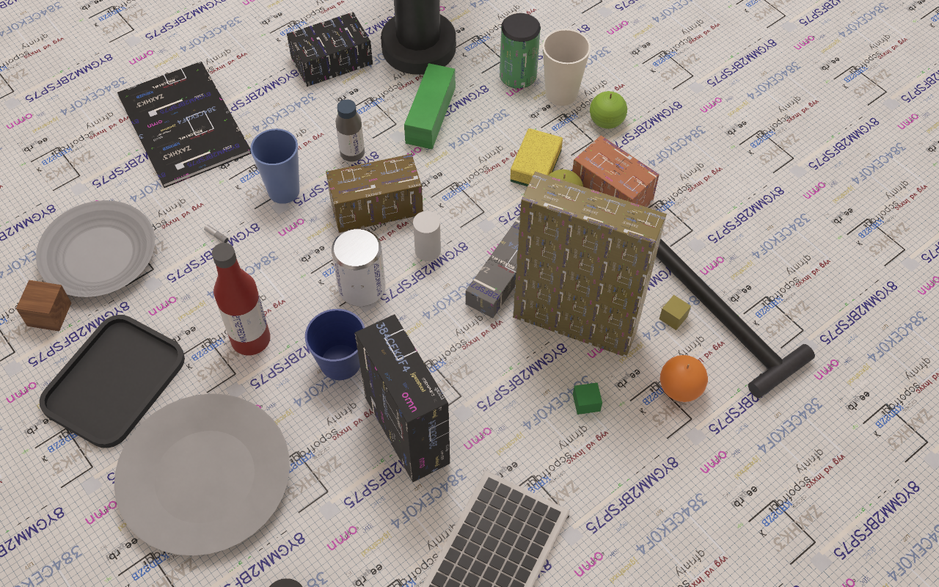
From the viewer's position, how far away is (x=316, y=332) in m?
1.65

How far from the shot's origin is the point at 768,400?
1660mm

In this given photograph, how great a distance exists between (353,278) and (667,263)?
0.49 meters

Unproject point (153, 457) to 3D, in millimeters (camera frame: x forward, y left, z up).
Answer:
(1601, 446, -232)

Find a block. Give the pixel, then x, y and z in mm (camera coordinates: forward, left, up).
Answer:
(587, 398), at (1630, -169, -151)

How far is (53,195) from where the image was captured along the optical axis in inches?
73.05

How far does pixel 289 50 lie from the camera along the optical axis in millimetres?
2031

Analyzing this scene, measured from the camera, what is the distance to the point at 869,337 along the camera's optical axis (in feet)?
5.64

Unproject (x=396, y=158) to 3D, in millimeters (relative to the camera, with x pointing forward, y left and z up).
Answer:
(1802, 116, 215)

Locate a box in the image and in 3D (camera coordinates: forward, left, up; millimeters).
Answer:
(615,172), at (1795, -232, 191)

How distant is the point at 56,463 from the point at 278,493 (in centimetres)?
32.5

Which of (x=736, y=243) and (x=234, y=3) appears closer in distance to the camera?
(x=736, y=243)

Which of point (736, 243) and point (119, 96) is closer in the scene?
point (736, 243)

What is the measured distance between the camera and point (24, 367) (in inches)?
66.33

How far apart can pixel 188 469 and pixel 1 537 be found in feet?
0.86

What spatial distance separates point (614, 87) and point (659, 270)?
1.265ft

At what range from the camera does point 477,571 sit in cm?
150.5

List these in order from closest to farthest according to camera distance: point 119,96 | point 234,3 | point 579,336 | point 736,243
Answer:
point 579,336 → point 736,243 → point 119,96 → point 234,3

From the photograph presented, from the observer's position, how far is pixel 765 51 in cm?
203.3
